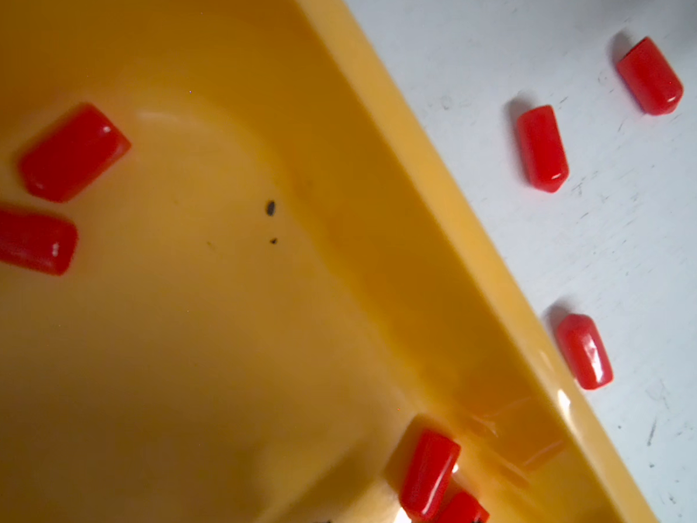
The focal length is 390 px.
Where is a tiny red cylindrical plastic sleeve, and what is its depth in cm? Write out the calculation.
Location: (33, 241)
Edges: (1, 260), (14, 207)
Span in the image = √((14 - 1)² + (260 - 207)²) = 55 px
Actual span ≈ 1.2 cm
Distance from the camera = focal length · actual span / span in the image = 390 · 1.2 / 55 = 8.5 cm
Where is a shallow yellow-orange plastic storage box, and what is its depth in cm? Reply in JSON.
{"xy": [114, 425], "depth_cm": 10.3}
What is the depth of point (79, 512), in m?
0.10
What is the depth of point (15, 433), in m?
0.10
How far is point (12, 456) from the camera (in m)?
0.10
